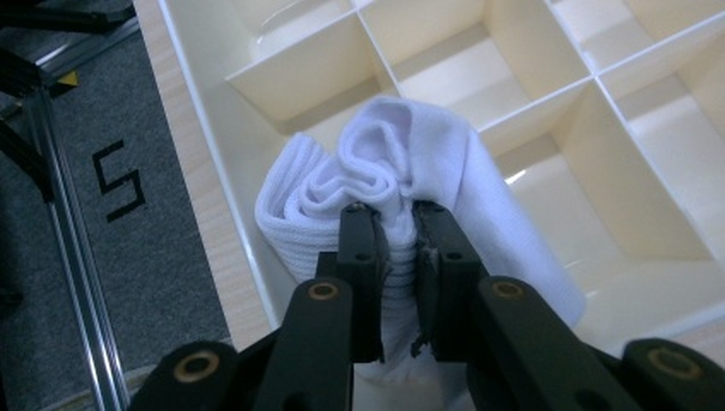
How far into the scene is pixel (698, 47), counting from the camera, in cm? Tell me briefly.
From the lens, pixel (698, 47) is about 13.3 cm away.
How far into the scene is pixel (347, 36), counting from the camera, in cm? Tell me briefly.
From the lens, pixel (347, 36) is about 14.9 cm away.
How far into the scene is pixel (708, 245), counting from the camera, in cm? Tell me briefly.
From the lens, pixel (708, 245) is about 10.3 cm away.
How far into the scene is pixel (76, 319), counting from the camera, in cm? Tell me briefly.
From the lens, pixel (76, 319) is about 92.8 cm away.
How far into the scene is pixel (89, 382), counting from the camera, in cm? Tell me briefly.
From the lens, pixel (89, 382) is about 91.6 cm away.
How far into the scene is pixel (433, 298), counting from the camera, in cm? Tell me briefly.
From the lens, pixel (433, 298) is about 7.8 cm away.
